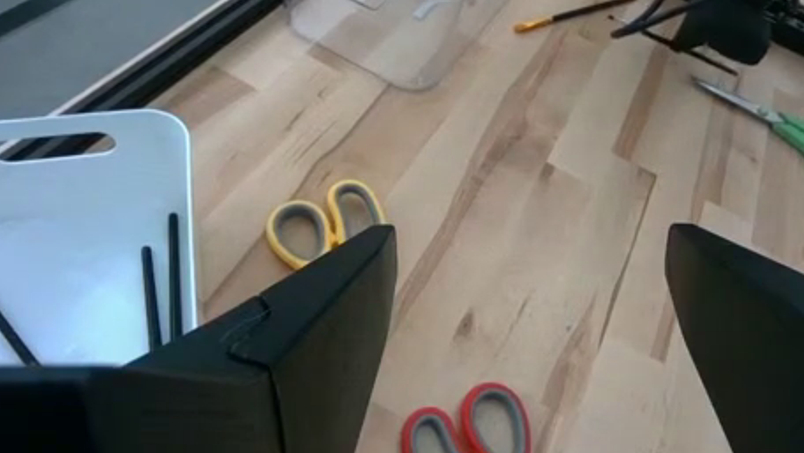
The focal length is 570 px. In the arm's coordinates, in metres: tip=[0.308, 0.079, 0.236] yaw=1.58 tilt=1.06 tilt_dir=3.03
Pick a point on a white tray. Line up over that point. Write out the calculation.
White tray: at (46, 221)
Going straight down, the gripper lands: below the image
Error right in the image ≈ -0.228 m
Error up in the image ≈ 0.129 m
Image right, in the arm's axes = (cos(yaw), sin(yaw)) = (cos(1.58), sin(1.58)) = (-0.009, 1.000)
Image up, in the arm's axes = (-sin(yaw), cos(yaw)) = (-1.000, -0.009)
Move = error right · image right + error up · image up = -0.228 · (-0.009, 1.000) + 0.129 · (-1.000, -0.009) = (-0.127, -0.229) m
New position = tip + move = (0.308, 0.079) + (-0.127, -0.229) = (0.181, -0.150) m
Distance to move = √((-0.127)² + (-0.229)²) = 0.262 m
Lined up already (within 0.02 m)? 0.262 ≥ 0.02, so no
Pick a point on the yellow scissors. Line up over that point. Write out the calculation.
Yellow scissors: at (281, 219)
Going straight down, the gripper lands: below the image
Error right in the image ≈ -0.095 m
Error up in the image ≈ 0.149 m
Image right, in the arm's axes = (cos(yaw), sin(yaw)) = (cos(1.58), sin(1.58)) = (-0.009, 1.000)
Image up, in the arm's axes = (-sin(yaw), cos(yaw)) = (-1.000, -0.009)
Move = error right · image right + error up · image up = -0.095 · (-0.009, 1.000) + 0.149 · (-1.000, -0.009) = (-0.148, -0.096) m
New position = tip + move = (0.308, 0.079) + (-0.148, -0.096) = (0.160, -0.017) m
Distance to move = √((-0.148)² + (-0.096)²) = 0.176 m
Lined up already (within 0.02 m)? 0.176 ≥ 0.02, so no
